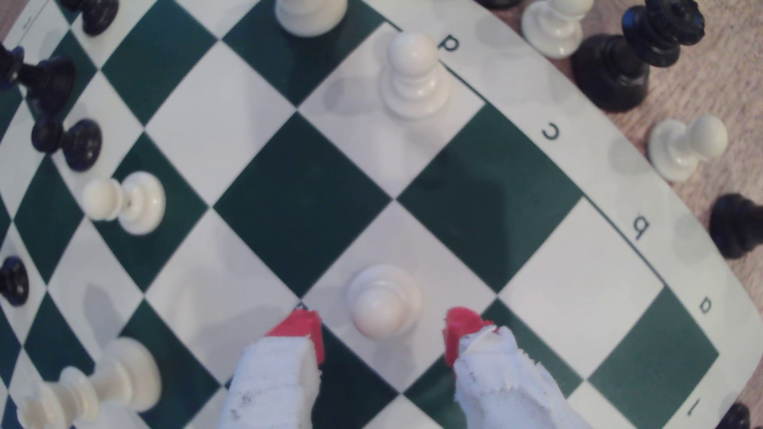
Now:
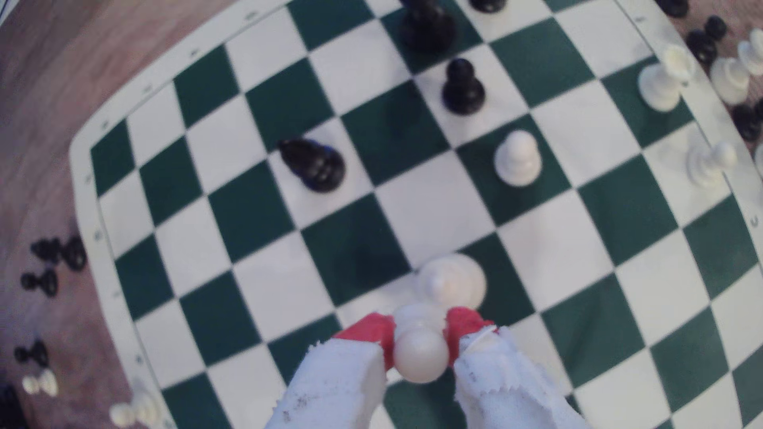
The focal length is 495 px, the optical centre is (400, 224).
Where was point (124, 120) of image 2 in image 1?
out of view
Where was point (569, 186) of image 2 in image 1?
[202, 208]
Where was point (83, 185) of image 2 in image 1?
out of view
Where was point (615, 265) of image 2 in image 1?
[299, 294]
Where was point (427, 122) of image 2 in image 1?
[61, 195]
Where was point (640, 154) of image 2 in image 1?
[292, 115]
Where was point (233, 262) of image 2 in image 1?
[8, 389]
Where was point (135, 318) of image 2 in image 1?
out of view
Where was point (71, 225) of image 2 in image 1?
out of view
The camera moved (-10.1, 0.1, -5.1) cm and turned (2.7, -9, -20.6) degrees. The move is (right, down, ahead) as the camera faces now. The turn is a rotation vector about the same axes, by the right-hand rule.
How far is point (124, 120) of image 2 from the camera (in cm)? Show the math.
Match in image 1: out of view, so can't triangulate
Depth ≈ 23.7 cm
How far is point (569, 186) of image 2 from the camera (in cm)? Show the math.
Match in image 1: (202, 208)
Lens distortion: too large to triangulate
Depth ≈ 19.0 cm
